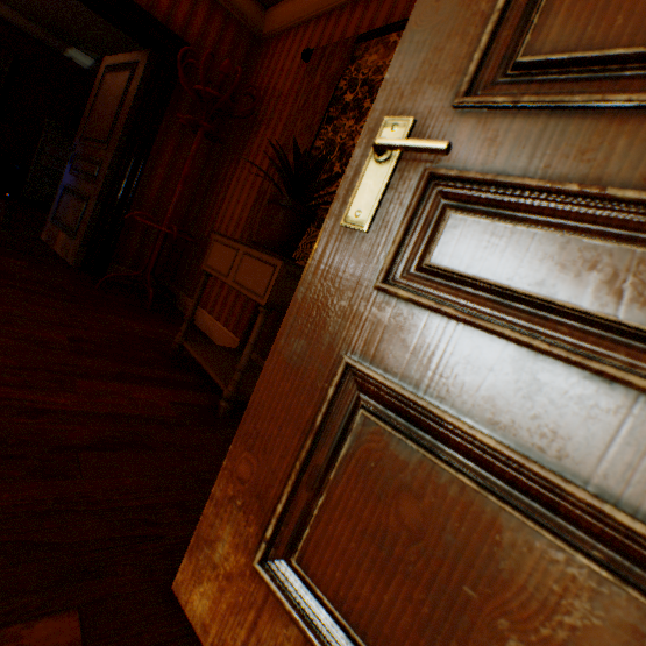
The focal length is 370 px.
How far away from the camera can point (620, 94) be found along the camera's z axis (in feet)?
1.77

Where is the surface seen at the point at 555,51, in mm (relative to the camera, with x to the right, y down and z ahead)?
(368, -431, 592)

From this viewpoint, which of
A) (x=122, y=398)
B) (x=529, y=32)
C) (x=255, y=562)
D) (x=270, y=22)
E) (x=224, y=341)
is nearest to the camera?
(x=529, y=32)

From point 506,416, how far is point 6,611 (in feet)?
3.28

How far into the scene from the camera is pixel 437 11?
2.45ft

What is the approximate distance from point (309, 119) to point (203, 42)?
6.24ft

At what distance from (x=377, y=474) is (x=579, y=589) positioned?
0.29 meters

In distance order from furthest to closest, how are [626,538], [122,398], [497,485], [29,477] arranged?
1. [122,398]
2. [29,477]
3. [497,485]
4. [626,538]

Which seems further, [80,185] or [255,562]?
[80,185]

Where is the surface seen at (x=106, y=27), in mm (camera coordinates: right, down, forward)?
(-3417, -4664, 5605)

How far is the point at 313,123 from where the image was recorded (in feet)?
8.79

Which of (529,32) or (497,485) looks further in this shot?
(529,32)

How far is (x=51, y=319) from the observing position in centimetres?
217

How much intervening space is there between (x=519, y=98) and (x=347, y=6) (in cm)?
321

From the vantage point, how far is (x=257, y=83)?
12.4 feet

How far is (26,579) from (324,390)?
0.76 meters

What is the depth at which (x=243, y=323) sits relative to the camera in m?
2.96

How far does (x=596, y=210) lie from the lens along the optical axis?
1.76 feet

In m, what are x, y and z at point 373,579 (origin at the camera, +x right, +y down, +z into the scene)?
(0.08, 0.42, 0.63)

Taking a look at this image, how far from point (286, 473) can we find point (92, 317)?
7.62 feet

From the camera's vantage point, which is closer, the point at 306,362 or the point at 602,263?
the point at 602,263

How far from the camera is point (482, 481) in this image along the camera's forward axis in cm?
57

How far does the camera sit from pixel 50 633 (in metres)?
0.72
